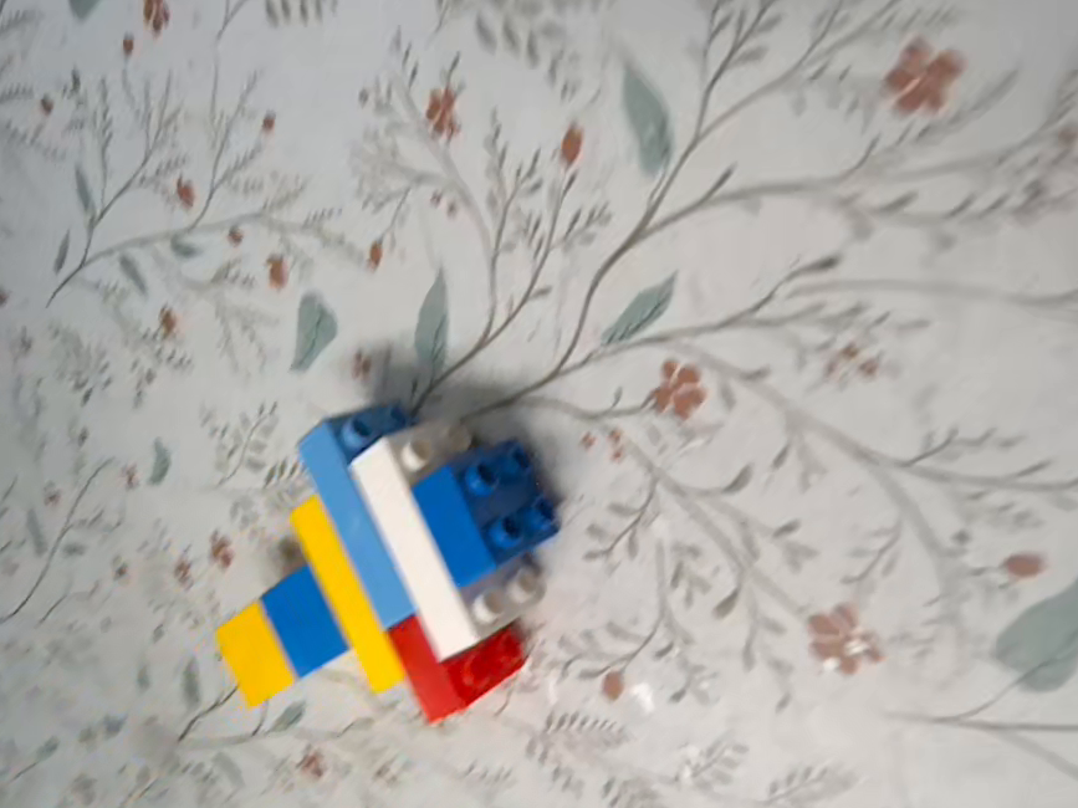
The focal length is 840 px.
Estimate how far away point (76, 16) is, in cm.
32.9
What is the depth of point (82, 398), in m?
0.398
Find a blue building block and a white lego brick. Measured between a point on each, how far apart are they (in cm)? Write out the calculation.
Blue building block: at (485, 510), depth ≈ 24.5 cm
White lego brick: at (460, 618), depth ≈ 24.6 cm
Offset in the image plane ≈ 3.1 cm
Depth offset = 24.6 − 24.5 = 0.1 cm
Straight-line distance = √(offset in the image plane² + depth offset²) = √(3.1² + 0.1²) = 3.1 cm
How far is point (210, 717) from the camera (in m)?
0.407
